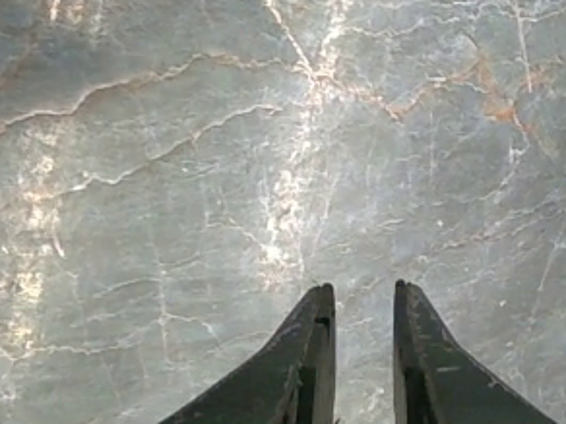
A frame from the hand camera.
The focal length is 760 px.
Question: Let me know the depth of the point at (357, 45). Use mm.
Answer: About 218 millimetres from the camera.

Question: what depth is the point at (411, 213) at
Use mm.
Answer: 258 millimetres or so.

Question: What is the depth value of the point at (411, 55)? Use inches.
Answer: Close to 9.0 inches.

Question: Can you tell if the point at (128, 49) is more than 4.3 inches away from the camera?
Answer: yes

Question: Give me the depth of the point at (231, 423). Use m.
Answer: Somewhere near 0.083 metres.

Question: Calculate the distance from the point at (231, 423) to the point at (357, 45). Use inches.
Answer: That's roughly 6.1 inches.

